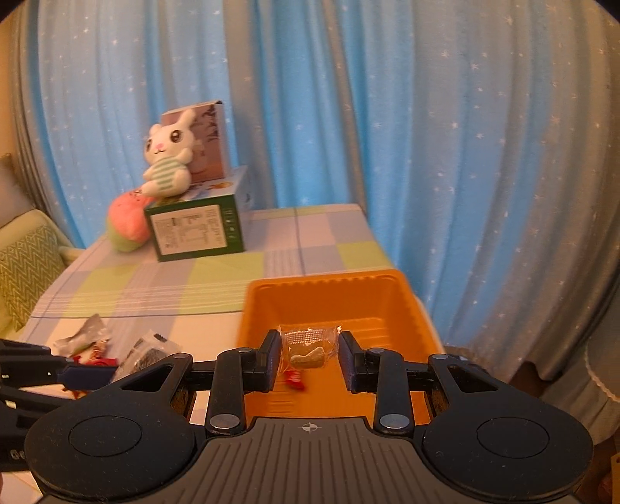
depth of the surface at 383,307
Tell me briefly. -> That's 0.406 m.
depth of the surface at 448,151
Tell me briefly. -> That's 0.660 m.
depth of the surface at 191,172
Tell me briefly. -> That's 0.618 m.
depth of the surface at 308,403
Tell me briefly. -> That's 0.309 m.
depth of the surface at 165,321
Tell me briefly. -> That's 0.434 m.
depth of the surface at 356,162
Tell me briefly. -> That's 0.704 m.
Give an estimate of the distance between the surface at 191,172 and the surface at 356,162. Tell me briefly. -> Estimated: 0.409 m.
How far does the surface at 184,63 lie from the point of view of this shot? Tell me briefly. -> Around 0.659 m.
